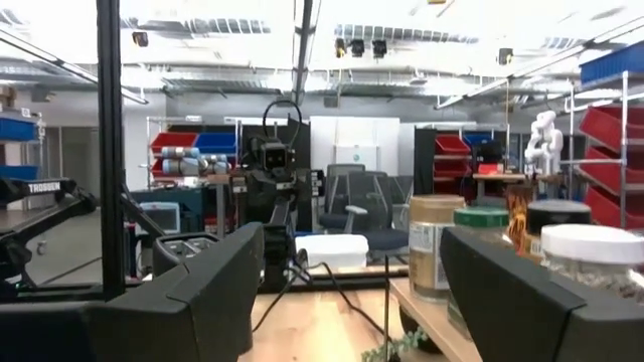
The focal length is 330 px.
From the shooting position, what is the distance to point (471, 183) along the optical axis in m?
4.53

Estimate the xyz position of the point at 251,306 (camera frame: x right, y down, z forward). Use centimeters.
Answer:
(-2.1, 3.6, 9.4)

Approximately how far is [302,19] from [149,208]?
2.08 meters

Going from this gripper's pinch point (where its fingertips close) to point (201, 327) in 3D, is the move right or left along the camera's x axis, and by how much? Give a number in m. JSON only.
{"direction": "left", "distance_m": 0.035}

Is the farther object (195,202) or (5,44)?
(5,44)

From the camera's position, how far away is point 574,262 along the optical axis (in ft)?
0.56

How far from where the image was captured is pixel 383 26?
158.23 inches

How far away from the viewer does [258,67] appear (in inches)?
191.67

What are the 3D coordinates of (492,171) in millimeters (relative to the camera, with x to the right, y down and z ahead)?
(2088, -142, 4006)

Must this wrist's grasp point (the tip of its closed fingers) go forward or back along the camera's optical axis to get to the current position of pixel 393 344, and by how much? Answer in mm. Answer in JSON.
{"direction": "forward", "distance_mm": 384}

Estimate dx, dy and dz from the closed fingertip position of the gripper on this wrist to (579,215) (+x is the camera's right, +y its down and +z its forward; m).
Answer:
(0.185, 0.007, 0.138)

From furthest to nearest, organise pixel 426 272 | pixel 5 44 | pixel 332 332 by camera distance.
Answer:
pixel 5 44 → pixel 332 332 → pixel 426 272

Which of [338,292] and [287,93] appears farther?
[287,93]

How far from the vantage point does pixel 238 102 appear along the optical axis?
5.39 metres

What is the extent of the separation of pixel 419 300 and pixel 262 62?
4968 mm

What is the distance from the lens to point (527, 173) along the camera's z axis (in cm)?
324.1

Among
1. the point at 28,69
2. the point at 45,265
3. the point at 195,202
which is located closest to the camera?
the point at 195,202

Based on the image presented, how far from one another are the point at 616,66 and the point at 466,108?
3104 mm

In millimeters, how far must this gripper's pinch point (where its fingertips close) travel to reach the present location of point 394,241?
2840

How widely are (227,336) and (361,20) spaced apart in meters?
4.32

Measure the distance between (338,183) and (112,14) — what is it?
2.90 metres

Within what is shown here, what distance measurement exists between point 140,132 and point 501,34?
5245 millimetres

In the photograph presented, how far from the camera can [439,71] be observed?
16.737 feet

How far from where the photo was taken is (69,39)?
155.67 inches

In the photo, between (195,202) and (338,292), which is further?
(195,202)

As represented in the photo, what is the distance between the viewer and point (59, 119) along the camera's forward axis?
4883 millimetres

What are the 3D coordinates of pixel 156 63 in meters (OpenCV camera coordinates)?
(-2.460, -1.753, 4.758)
